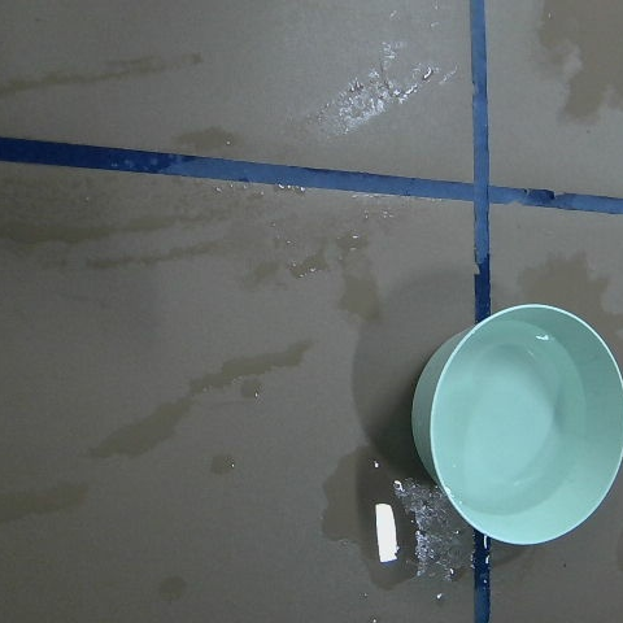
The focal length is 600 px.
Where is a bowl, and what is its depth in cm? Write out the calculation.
Location: (519, 409)
Opposite edges: (472, 327), (581, 522)
Size in pixels = √((581 − 472)² + (522 − 327)²) = 223 px
Physical size ≈ 11.7 cm
Depth = focal length × physical size ÷ size in pixels = 600 × 11.7 ÷ 223 = 31.5 cm
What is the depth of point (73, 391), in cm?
26.5
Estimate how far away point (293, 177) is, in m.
0.304
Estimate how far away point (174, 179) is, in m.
0.282
